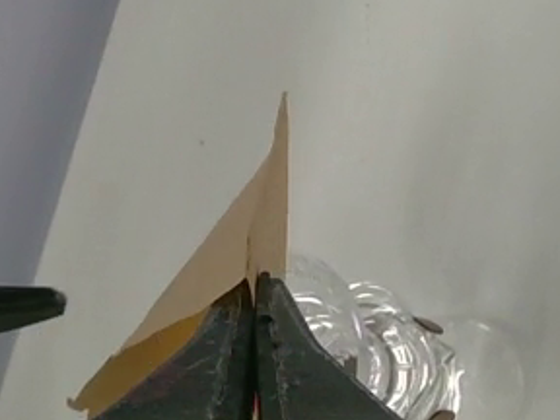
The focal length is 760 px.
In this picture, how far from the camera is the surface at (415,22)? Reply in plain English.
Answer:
Measured from the camera, the surface at (415,22) is 59.6 centimeters away.
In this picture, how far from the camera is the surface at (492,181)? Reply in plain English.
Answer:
Measured from the camera, the surface at (492,181) is 52.6 centimeters away.
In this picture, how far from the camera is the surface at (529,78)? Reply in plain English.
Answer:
Measured from the camera, the surface at (529,78) is 52.7 centimeters away.
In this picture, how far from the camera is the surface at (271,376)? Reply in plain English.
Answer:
Measured from the camera, the surface at (271,376) is 9.6 centimeters away.
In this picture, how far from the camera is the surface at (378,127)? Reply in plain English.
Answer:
Measured from the camera, the surface at (378,127) is 59.3 centimeters away.
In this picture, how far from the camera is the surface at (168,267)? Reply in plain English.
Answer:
Measured from the camera, the surface at (168,267) is 69.3 centimeters away.
